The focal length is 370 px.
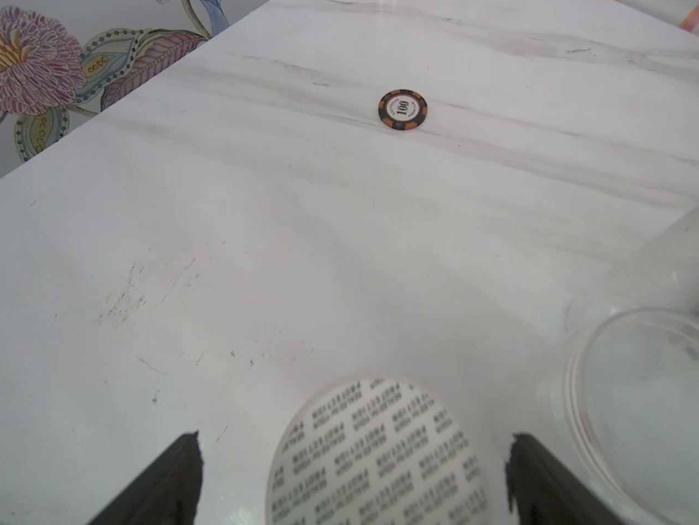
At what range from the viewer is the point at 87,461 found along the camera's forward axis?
0.678ft

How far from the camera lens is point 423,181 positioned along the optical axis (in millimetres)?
268

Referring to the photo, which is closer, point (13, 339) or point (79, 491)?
point (79, 491)

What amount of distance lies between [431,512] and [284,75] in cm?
32.5

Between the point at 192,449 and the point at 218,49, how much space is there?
0.350m

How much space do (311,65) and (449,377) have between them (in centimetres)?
26.9

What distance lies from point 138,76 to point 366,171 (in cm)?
29.6

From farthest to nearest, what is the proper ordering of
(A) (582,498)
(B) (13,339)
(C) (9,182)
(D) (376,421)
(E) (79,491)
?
1. (C) (9,182)
2. (B) (13,339)
3. (E) (79,491)
4. (D) (376,421)
5. (A) (582,498)

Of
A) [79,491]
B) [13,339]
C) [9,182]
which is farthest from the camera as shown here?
[9,182]

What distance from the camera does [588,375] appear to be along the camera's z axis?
4.66 inches

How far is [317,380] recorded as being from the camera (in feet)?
0.711

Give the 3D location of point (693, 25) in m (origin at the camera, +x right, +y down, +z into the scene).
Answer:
(0.330, -0.211, 0.339)

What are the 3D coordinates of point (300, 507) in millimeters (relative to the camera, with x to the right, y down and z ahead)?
(-11, 52, 87)

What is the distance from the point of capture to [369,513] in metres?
0.085

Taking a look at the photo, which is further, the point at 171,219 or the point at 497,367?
the point at 171,219

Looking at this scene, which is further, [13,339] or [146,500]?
[13,339]

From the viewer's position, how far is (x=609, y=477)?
0.353ft

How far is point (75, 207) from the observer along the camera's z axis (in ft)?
0.917

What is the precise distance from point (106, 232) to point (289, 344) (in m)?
0.159

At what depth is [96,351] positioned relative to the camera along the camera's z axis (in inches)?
9.13

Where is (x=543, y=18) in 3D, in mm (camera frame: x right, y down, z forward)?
(181, -212, 335)

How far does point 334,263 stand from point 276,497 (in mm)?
166

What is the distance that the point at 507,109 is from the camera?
0.956ft
